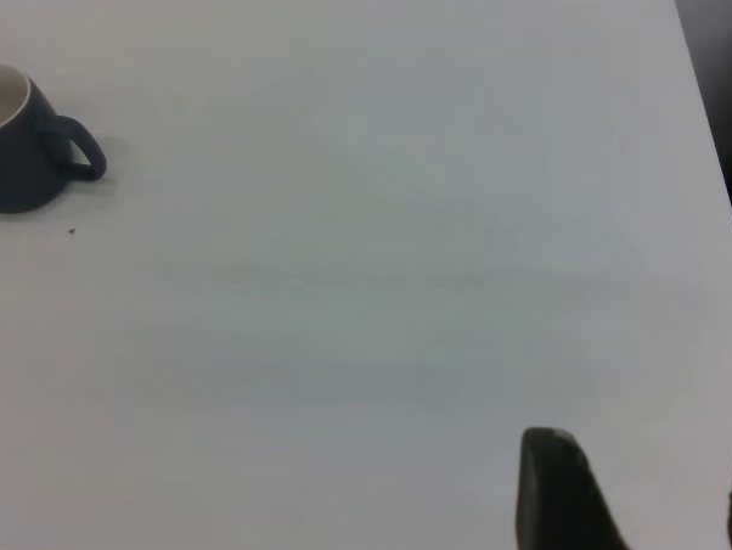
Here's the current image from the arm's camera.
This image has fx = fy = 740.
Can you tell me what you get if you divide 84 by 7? Dividing 84 by 7 gives 12.
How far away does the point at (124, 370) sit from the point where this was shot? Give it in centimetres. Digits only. 51
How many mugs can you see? Just one
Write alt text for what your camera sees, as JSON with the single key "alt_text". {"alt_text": "A dark mug at the left edge of a mostly bare, pale tabletop, with a dark gripper finger at the lower right."}
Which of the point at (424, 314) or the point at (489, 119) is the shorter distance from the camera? point at (424, 314)
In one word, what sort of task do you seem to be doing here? Grasping
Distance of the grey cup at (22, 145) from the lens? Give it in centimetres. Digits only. 53
